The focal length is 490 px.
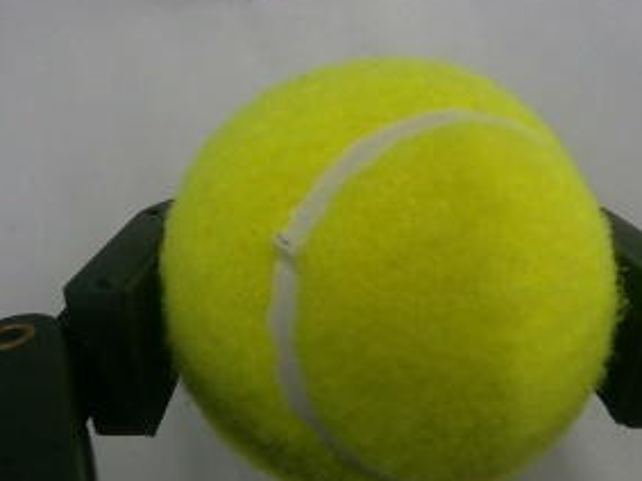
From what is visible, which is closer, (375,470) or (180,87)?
(375,470)

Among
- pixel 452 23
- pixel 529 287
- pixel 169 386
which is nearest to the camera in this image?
pixel 529 287

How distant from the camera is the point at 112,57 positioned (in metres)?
0.163

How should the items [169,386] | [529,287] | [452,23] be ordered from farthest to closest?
[452,23], [169,386], [529,287]

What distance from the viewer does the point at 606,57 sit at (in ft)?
0.451

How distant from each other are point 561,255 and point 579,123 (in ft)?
0.291

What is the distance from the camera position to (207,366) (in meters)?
0.067

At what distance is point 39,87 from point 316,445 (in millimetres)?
157

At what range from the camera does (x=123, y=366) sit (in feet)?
0.249

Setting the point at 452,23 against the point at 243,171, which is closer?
the point at 243,171

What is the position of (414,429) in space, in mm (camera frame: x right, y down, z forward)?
(11, 23, 60)

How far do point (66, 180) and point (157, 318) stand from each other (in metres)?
0.093

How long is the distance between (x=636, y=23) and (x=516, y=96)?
1.62 inches

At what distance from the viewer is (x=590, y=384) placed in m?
0.069

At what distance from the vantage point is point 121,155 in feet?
0.501

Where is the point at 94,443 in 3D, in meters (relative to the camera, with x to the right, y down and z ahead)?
(-0.060, 0.054, 0.131)

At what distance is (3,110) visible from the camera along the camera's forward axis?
164 mm

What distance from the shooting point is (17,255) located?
5.89 inches

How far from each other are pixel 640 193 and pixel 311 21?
0.353 feet

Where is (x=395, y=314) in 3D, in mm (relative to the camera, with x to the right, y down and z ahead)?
(9, 9, 59)

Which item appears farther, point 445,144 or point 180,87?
point 180,87

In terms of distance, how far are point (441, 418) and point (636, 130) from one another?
0.371 feet

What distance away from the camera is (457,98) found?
66mm
